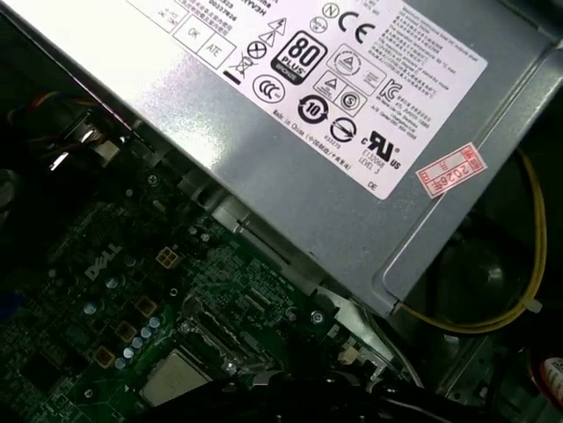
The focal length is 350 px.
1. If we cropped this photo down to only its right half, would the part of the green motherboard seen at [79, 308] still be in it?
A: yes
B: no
B
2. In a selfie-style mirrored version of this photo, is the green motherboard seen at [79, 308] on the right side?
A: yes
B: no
A
